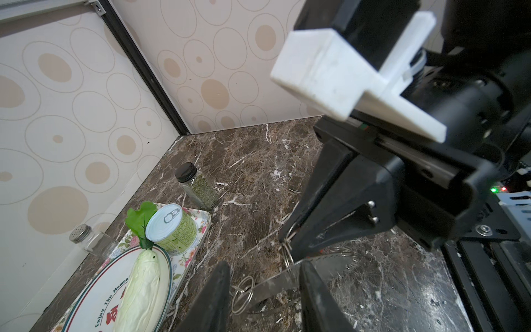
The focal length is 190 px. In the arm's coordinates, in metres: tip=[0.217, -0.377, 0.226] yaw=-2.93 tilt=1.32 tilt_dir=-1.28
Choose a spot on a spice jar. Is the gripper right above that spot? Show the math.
Spice jar: at (198, 187)
Where the gripper would land: below the image
Error right in the image ≈ -0.188 m
Error up in the image ≈ 0.226 m
Image right, in the arm's axes = (cos(yaw), sin(yaw)) = (cos(-2.93), sin(-2.93)) = (-0.978, -0.210)
Image up, in the arm's axes = (-sin(yaw), cos(yaw)) = (0.210, -0.978)
Move = error right · image right + error up · image up = -0.188 · (-0.978, -0.210) + 0.226 · (0.210, -0.978) = (0.231, -0.182) m
New position = tip + move = (0.217, -0.377) + (0.231, -0.182) = (0.448, -0.559) m
Length of the move = √(0.231² + (-0.182)²) = 0.294 m
Lined up (within 0.02 m)? 0.294 ≥ 0.02, so no
